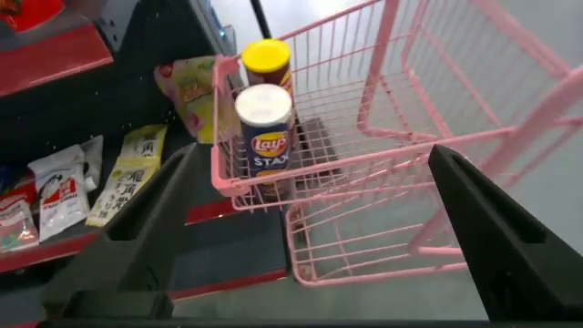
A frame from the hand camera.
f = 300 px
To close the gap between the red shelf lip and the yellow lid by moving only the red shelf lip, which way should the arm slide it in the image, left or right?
right
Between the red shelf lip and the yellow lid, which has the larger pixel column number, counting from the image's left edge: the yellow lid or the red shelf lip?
the yellow lid
